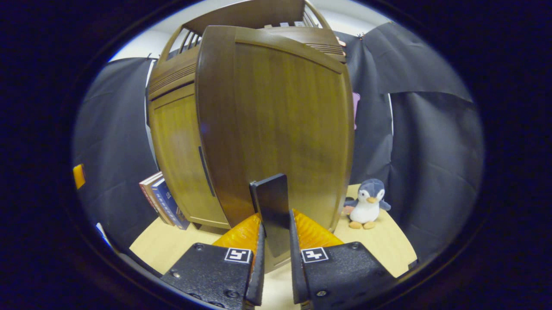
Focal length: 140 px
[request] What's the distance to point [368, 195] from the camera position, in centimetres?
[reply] Point [368, 195] sits about 37cm away.
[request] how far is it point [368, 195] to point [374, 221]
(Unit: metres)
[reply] Close to 0.20m.
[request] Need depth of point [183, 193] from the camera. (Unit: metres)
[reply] Maybe 0.36m.
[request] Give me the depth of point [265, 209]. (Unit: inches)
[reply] 5in.
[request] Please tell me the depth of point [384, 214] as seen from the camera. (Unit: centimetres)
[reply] Maybe 42cm.
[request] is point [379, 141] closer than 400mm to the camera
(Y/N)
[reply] N
